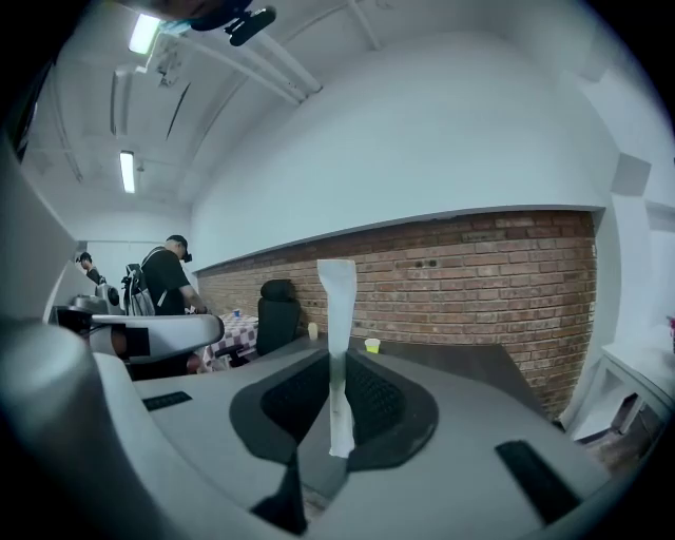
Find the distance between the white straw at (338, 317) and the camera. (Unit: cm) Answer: 10.2
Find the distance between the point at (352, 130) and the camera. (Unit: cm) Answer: 77.9
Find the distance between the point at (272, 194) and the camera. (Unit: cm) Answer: 113.3
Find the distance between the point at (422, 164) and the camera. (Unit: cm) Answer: 61.3
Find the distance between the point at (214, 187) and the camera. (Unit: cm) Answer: 188.6
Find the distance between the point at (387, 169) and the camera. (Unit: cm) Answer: 69.9
